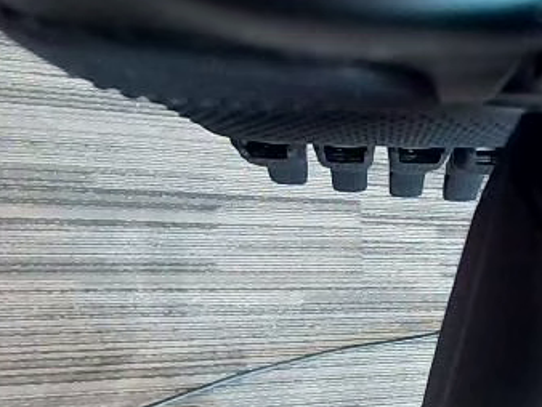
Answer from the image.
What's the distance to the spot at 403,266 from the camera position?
637 mm
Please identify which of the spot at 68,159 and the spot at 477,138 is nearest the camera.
The spot at 477,138
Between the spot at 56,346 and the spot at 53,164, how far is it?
211 mm
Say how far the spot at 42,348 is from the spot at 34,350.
8 mm
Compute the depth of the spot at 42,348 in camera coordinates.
598 mm
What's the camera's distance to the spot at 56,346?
599 mm
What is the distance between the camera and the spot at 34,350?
598 mm
